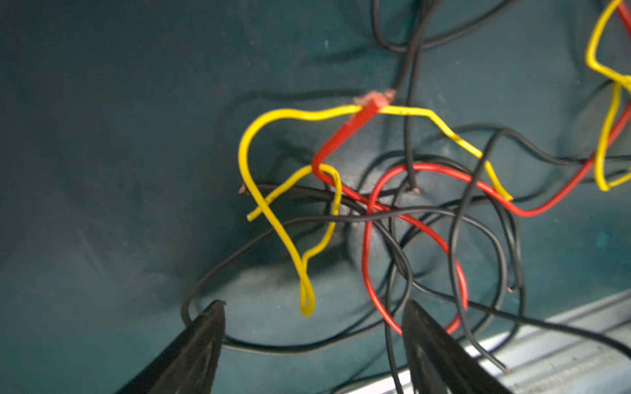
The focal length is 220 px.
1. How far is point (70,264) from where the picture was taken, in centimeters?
9.8cm
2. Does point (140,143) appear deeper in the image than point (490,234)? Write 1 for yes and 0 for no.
0
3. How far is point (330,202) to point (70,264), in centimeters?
12.1cm
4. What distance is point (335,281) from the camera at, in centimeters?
12.7cm
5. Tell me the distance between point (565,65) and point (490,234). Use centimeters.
9.4cm
